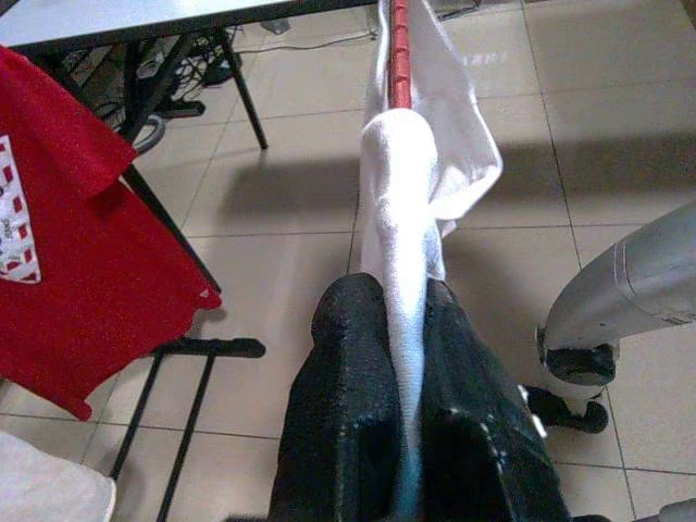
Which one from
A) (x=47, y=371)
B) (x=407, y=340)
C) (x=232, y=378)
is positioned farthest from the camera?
(x=232, y=378)

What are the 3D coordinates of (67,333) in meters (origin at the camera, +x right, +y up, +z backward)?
(-0.528, -0.132, -0.804)

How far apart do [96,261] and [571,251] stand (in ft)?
3.388

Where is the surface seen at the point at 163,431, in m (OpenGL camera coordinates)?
(-0.450, -0.396, -1.028)

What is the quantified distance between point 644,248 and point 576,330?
164 mm

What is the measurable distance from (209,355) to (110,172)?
56.5 cm

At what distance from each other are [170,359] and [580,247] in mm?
1070

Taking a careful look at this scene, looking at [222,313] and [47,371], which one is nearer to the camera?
[47,371]

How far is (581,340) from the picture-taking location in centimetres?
58.3

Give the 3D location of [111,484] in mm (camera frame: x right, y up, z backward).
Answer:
(-414, -377, -744)

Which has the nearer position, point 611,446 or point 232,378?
point 611,446

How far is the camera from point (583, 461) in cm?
84.7

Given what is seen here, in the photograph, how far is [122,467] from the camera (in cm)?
100.0

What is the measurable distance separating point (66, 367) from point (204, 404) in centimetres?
31.3

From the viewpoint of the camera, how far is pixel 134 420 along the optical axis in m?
1.053

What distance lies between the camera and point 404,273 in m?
0.076

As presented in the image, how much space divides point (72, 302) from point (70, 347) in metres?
0.104

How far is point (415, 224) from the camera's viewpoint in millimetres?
80

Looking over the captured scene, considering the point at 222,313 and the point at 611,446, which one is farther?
the point at 222,313

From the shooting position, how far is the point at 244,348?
1.061 metres

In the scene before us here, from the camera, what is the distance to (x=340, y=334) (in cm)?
6.8

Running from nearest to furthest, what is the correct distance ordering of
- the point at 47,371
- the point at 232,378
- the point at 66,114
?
1. the point at 66,114
2. the point at 47,371
3. the point at 232,378

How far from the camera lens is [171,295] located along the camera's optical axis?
900mm
